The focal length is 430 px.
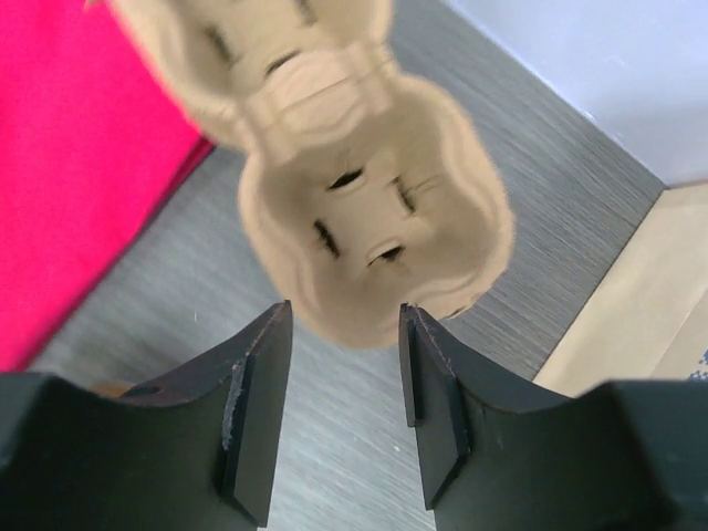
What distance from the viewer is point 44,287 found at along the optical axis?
0.226m

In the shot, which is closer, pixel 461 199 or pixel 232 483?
pixel 232 483

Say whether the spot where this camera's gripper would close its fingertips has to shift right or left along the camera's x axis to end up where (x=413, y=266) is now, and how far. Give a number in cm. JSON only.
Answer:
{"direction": "right", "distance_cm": 3.0}

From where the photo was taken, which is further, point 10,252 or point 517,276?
point 517,276

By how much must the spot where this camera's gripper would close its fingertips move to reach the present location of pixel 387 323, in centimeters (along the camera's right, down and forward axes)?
(1.7, 0.7, 4.0)

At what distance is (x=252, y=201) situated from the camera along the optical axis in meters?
0.175

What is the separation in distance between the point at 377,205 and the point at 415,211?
0.063ft

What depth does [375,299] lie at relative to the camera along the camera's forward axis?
199 mm

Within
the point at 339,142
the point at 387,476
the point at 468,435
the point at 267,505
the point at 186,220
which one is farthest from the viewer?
the point at 387,476

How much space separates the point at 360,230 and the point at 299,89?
0.075 metres

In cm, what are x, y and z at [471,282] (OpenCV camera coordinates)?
(5.0, 0.8, 18.6)

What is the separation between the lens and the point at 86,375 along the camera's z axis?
251 mm

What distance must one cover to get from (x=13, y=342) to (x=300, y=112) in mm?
191

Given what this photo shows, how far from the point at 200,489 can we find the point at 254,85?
175 millimetres

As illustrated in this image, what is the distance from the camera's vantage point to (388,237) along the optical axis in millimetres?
221

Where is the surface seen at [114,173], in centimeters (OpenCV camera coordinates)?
(-13.0, -4.9, 23.1)

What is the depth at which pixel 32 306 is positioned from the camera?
224mm

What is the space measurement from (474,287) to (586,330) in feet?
0.477

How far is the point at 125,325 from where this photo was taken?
255mm

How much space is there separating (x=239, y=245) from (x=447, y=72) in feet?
0.581

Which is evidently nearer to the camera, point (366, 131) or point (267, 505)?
point (267, 505)

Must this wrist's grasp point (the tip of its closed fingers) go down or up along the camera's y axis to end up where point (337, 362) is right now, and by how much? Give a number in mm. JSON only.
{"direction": "down", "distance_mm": 44}

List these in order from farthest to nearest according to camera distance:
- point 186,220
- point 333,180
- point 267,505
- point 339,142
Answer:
1. point 186,220
2. point 333,180
3. point 339,142
4. point 267,505

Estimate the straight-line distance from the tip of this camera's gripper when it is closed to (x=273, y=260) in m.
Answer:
0.047

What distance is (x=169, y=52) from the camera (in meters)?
0.167

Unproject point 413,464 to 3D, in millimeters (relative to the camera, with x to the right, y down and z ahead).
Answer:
(38, 132, 285)

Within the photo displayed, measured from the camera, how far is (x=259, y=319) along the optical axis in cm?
12.8
